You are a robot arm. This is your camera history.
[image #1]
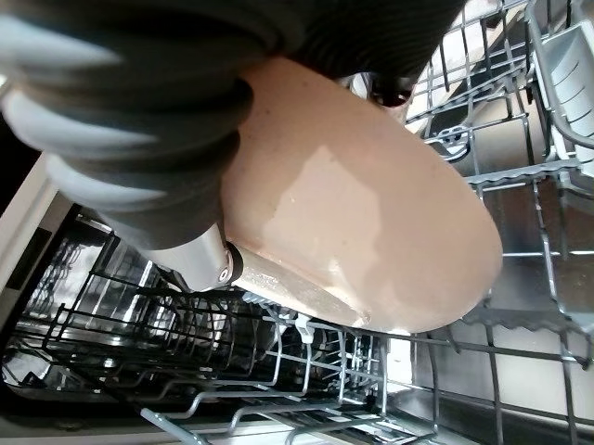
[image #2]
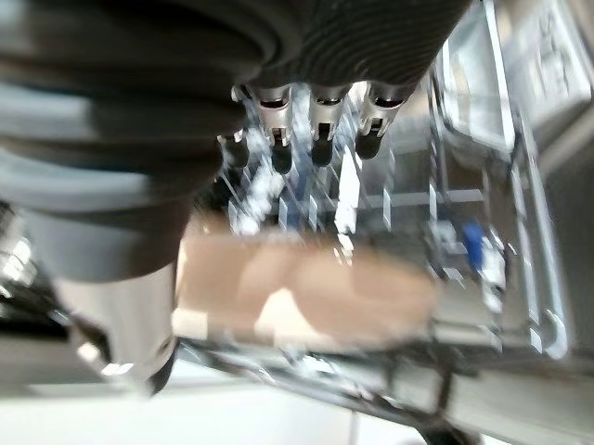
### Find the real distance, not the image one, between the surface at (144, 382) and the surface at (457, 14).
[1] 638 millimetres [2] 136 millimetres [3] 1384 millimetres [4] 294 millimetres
[2] 136 millimetres

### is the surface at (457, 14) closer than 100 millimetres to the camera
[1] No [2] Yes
[2] Yes

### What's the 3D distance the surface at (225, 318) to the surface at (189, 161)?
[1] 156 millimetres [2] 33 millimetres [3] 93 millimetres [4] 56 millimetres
[3] 93 millimetres

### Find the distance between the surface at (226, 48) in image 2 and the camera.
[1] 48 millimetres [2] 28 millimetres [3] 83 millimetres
[1] 48 millimetres

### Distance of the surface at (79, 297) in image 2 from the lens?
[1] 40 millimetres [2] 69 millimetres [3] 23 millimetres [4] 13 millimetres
[2] 69 millimetres

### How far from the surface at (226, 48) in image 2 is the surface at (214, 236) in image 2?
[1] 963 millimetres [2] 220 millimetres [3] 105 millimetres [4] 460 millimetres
[3] 105 millimetres

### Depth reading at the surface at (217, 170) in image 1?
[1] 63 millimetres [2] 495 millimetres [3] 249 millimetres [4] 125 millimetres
[1] 63 millimetres

